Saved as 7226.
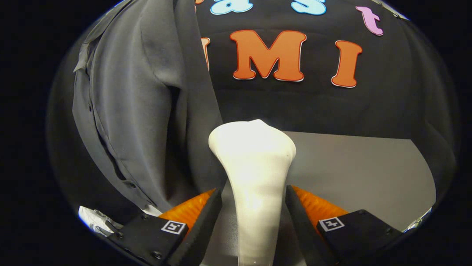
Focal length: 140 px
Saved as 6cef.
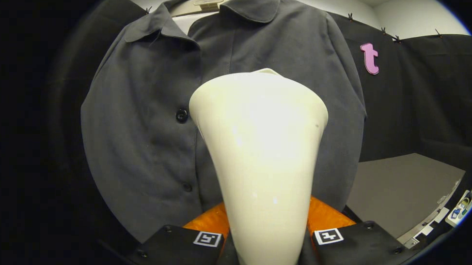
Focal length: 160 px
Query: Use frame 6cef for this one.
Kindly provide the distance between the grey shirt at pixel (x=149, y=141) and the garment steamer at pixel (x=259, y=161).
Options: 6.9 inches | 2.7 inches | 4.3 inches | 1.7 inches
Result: 6.9 inches
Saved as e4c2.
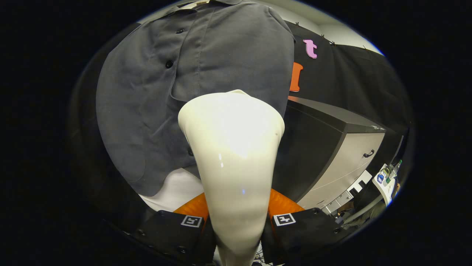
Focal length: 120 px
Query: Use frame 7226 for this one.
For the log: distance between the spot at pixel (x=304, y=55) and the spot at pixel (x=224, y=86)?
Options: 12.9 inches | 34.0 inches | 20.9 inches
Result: 20.9 inches
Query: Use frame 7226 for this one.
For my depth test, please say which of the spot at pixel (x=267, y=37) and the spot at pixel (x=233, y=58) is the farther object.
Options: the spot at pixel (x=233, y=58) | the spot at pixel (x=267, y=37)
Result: the spot at pixel (x=233, y=58)
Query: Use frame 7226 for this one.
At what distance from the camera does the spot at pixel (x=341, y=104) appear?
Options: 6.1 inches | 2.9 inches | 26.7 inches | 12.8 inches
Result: 26.7 inches
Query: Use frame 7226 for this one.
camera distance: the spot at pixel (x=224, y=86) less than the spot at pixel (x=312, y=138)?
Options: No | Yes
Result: No
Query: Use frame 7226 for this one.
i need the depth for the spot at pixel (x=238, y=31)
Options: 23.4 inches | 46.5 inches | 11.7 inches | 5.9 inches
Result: 23.4 inches
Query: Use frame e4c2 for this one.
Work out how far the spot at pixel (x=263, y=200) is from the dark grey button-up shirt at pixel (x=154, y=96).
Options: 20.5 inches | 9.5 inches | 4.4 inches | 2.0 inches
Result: 9.5 inches
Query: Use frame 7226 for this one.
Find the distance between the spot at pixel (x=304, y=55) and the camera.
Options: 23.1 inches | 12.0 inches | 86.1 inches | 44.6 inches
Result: 23.1 inches
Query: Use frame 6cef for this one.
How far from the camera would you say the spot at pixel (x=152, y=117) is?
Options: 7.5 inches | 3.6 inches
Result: 7.5 inches
